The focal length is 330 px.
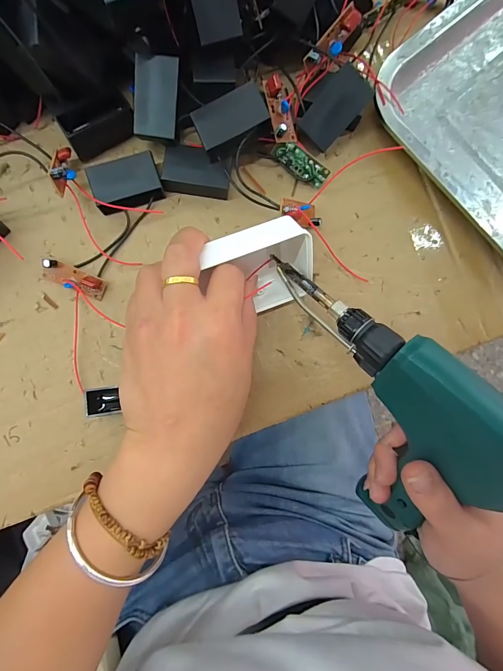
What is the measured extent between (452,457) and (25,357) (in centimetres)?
27.5

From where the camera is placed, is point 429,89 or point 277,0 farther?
point 429,89

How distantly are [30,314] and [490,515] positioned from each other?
318mm

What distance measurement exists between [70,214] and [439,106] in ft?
0.98

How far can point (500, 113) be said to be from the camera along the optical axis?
0.27m

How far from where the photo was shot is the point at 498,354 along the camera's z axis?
3.672 ft

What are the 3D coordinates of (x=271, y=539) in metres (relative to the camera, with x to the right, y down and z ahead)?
(0.018, 0.198, 0.327)

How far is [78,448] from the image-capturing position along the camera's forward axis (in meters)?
0.23

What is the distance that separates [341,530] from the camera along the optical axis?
38.2cm

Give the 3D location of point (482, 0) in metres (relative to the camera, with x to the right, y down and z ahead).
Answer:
(0.176, -0.257, 0.252)

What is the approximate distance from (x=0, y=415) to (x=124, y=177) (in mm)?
185

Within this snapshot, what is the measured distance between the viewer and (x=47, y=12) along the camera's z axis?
0.18 m

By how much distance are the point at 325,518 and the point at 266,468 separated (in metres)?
0.08

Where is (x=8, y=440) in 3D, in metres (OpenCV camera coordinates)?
(-0.167, 0.072, 0.223)

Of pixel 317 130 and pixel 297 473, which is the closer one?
pixel 317 130

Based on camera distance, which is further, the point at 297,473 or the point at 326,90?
the point at 297,473

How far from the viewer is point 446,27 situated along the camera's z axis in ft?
0.81

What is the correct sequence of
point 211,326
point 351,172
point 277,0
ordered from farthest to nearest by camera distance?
1. point 351,172
2. point 277,0
3. point 211,326

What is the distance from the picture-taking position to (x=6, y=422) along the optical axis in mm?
224

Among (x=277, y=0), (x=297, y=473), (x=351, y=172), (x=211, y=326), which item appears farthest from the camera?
(x=297, y=473)

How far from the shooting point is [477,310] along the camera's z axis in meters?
0.26

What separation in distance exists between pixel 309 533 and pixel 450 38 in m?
0.46

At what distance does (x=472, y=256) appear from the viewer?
260 mm
